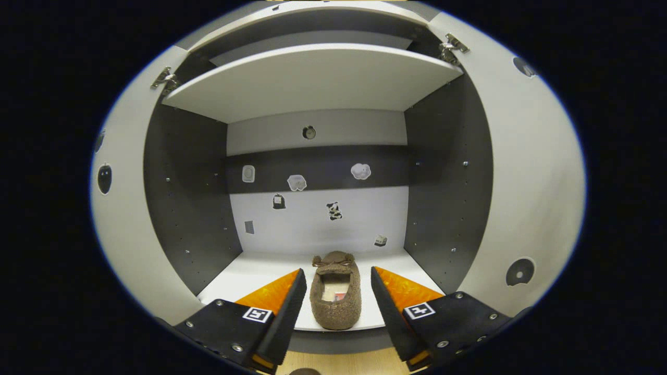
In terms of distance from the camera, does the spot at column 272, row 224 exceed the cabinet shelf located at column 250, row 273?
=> yes
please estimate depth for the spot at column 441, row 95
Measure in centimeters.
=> roughly 22.8 cm
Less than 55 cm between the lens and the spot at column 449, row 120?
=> yes
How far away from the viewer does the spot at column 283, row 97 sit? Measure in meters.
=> roughly 0.304 m
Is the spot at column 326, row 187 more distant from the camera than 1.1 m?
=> no
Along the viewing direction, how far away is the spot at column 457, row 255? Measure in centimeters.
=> roughly 22.6 cm
